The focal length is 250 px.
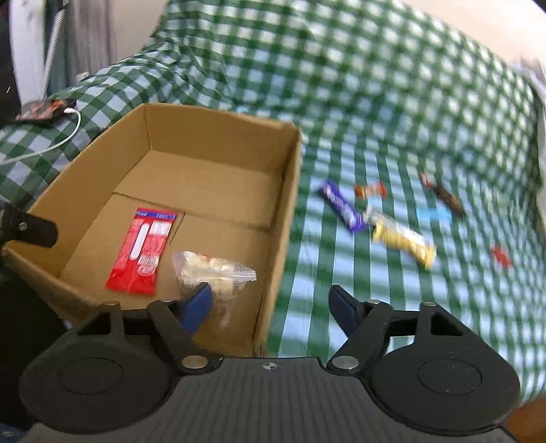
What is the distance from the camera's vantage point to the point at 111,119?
37.7 centimetres

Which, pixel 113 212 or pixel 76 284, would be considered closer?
pixel 76 284

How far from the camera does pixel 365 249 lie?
39.9 cm

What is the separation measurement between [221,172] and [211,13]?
0.498 meters

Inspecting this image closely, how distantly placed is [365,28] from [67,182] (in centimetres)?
71.0

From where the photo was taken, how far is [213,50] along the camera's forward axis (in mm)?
550

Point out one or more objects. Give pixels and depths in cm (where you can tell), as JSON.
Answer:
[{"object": "dark bar", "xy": [447, 199], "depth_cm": 51.4}, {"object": "yellow bar", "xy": [404, 243], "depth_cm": 39.7}, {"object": "red sweet", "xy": [500, 257]}, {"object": "open cardboard box", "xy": [290, 191], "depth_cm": 27.5}, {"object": "red snack packet", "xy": [143, 252], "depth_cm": 29.0}, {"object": "blue sweet", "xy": [435, 214], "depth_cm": 48.4}]

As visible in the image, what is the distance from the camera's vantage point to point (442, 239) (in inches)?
17.43

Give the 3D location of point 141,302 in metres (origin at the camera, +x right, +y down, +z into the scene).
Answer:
(-0.147, 0.085, 0.256)

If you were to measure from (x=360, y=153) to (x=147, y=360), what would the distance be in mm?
641

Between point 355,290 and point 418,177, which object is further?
point 418,177

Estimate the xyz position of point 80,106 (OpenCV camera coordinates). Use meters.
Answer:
(-0.338, -0.217, 0.322)

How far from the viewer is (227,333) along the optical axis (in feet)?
0.830

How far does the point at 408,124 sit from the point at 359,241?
1.334 feet

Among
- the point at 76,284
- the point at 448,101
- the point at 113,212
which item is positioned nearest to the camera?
the point at 76,284

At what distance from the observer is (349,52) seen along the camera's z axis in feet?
1.679

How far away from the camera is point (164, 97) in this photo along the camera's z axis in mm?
532

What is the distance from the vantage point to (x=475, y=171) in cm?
58.5
